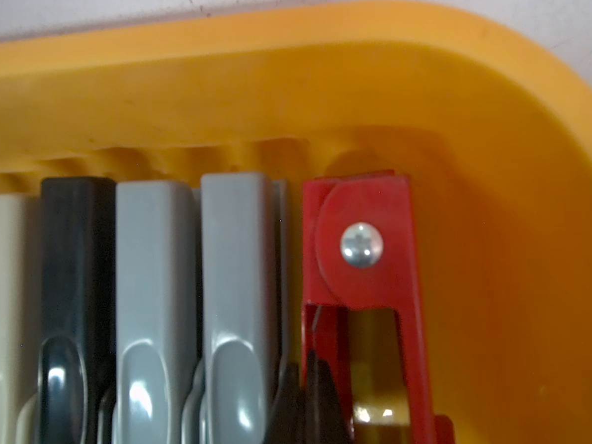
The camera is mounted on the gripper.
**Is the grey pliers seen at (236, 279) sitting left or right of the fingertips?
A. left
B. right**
A.

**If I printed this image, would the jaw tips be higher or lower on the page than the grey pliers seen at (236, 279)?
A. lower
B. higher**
A.

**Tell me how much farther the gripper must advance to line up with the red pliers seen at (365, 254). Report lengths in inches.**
0.6 inches

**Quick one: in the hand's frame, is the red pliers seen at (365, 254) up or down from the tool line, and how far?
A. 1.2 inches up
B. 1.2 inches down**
A.

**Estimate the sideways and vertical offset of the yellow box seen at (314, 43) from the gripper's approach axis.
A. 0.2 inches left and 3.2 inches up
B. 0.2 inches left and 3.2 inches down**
A.

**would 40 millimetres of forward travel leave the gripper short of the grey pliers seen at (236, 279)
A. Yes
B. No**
B.

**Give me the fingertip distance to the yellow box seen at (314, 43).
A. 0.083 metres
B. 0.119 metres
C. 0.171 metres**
A.

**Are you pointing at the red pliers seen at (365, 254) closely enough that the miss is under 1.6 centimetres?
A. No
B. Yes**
A.

